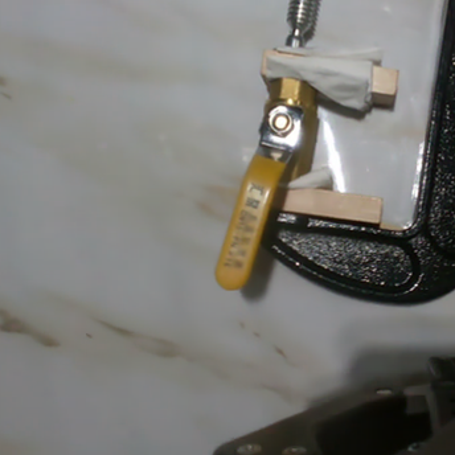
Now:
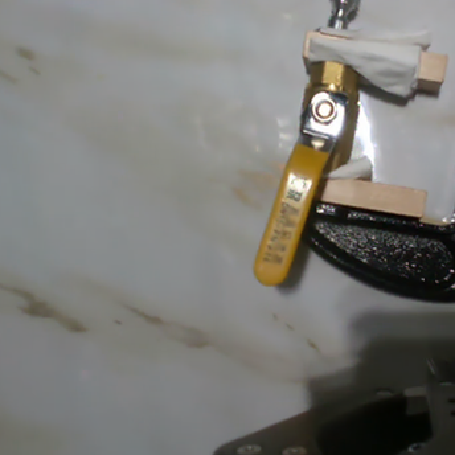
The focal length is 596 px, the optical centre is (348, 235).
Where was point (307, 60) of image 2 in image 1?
[265, 77]
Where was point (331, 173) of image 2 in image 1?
[291, 183]
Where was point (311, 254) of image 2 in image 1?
[275, 263]
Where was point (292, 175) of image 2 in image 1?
[251, 184]
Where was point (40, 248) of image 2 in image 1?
[13, 265]
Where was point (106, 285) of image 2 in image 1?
[78, 299]
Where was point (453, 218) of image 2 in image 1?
[409, 224]
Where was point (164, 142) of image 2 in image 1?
[132, 159]
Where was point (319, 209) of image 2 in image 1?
[280, 218]
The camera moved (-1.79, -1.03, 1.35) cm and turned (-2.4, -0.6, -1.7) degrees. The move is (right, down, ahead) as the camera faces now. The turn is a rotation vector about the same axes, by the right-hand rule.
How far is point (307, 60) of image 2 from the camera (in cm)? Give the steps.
In image 1: (265, 77)
Lens distortion: small
Without the rotation = (265, 77) rotated by (2.4, 0.6, 1.7) degrees = (276, 48)
Shift in x = 276 − 307 = -31 px
Pixels from centre = 276 − 348 = -72 px
Depth = (focal length × move right − pixels from centre × move ahead) ÷ shift = (596 × (-1.79) − (-72) × 1.35) ÷ (-31) = (-1066.84 − (-97.2)) ÷ (-31) = -969.64 ÷ (-31) = 31.3 cm
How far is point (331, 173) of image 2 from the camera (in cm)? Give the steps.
In image 1: (291, 183)
Lens distortion: small
Without the rotation = (291, 183) rotated by (2.4, 0.6, 1.7) degrees = (299, 156)
Shift in x = 299 − 331 = -32 px
Pixels from centre = 299 − 348 = -49 px
Depth = (focal length × move right − pixels from centre × move ahead) ÷ shift = (596 × (-1.79) − (-49) × 1.35) ÷ (-32) = (-1066.84 − (-66.15)) ÷ (-32) = -1000.69 ÷ (-32) = 31.3 cm
